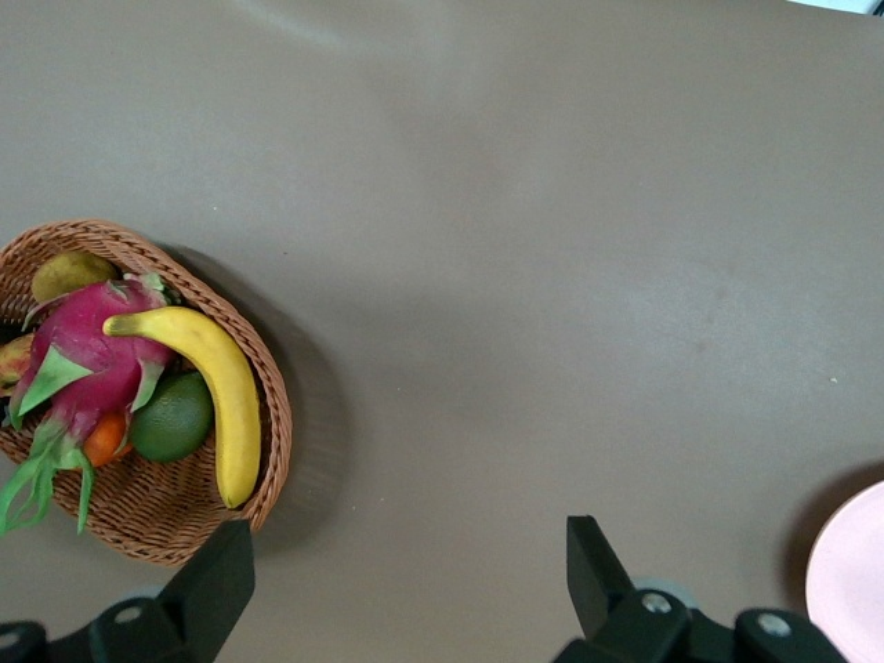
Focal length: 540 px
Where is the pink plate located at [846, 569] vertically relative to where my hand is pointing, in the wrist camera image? 6 inches down
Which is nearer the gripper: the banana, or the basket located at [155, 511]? the banana
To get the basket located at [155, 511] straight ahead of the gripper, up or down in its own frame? down
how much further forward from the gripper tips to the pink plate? 9 inches
